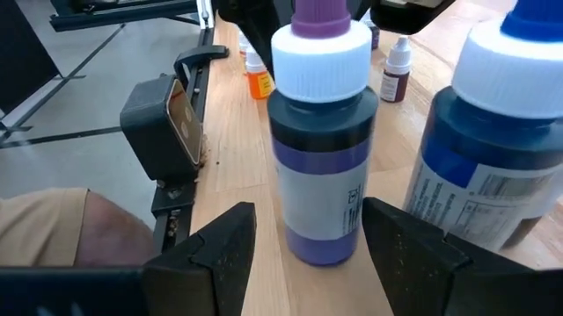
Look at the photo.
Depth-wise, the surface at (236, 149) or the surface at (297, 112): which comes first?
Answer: the surface at (297, 112)
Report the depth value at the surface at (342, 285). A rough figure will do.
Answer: ~121 millimeters
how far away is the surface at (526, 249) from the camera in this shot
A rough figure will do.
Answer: ~126 millimeters
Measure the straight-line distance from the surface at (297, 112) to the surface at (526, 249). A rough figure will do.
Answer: ~123 millimeters
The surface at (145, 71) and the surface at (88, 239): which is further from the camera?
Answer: the surface at (145, 71)
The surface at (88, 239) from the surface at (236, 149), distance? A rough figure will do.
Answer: ~503 millimeters
